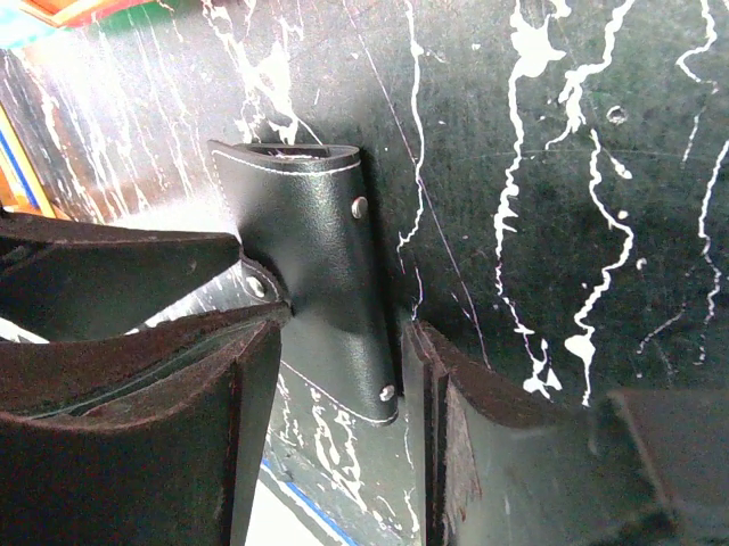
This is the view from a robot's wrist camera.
**So how far away from us is the spot at pixel 587,354 in this picture?**
About 0.109 metres.

**Need the closer of the spot at pixel 673,247 and the spot at pixel 459,212 to the camera.**
The spot at pixel 673,247.

**How far is the spot at pixel 99,146 from me, looking through this camera?**
About 0.317 metres.

**Is it the case that the spot at pixel 576,311 is closer to the camera than the spot at pixel 512,348? Return a boolean.**
True

**Give me the depth of the spot at pixel 545,308.**
About 0.112 metres.

**Estimate the true distance between the spot at pixel 673,247 and the spot at pixel 587,354.**
About 0.035 metres.

